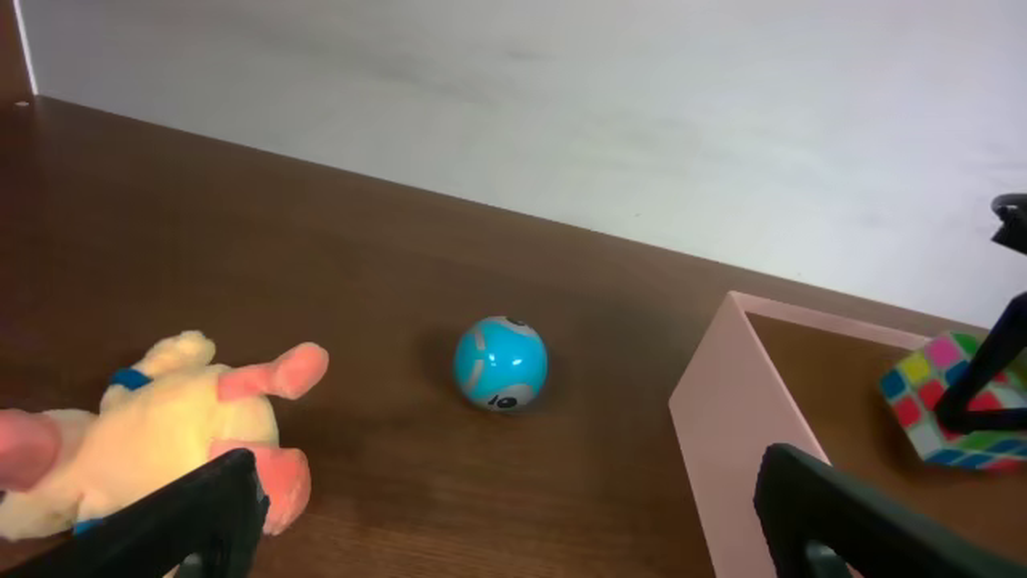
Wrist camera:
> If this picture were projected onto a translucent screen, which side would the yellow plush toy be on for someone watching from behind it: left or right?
Right.
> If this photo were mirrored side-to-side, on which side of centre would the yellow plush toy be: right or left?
Right.
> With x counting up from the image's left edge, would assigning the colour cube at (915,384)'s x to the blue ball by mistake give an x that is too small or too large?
Too large.
